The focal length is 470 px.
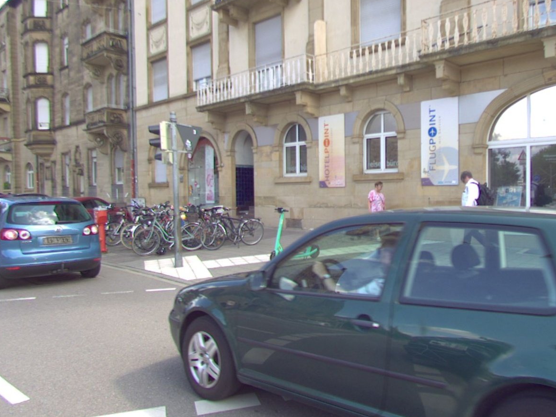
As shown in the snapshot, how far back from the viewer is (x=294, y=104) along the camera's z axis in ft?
52.7

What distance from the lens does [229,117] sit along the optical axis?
1888 cm

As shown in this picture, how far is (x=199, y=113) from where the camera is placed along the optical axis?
61.5 feet

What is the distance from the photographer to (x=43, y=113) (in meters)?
33.5

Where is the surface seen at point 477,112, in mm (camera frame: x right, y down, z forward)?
(4917, -2298, 11146)

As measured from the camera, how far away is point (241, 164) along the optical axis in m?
19.2

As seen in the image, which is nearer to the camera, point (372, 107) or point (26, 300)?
point (26, 300)

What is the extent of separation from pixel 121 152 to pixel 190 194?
592 cm

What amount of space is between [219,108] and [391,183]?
7623 millimetres

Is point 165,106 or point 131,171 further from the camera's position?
point 131,171

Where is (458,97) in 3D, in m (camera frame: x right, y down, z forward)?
(4.59, -2.74, 11.54)

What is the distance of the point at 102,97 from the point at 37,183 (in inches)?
463

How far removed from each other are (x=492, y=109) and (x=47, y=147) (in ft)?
99.0

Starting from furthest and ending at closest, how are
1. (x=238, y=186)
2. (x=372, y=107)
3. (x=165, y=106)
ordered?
1. (x=165, y=106)
2. (x=238, y=186)
3. (x=372, y=107)

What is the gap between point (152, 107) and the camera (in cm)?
2304

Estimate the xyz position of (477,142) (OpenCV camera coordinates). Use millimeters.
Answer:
(4919, -1573, 11149)

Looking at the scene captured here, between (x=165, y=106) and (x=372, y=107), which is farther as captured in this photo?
(x=165, y=106)

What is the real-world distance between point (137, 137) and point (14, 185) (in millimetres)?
19252

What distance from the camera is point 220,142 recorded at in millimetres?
19341

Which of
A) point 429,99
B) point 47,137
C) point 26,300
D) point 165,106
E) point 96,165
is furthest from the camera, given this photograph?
point 47,137

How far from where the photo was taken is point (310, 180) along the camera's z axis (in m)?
15.5

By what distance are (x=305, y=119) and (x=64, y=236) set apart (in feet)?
30.1

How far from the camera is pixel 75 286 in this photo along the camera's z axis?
29.4ft
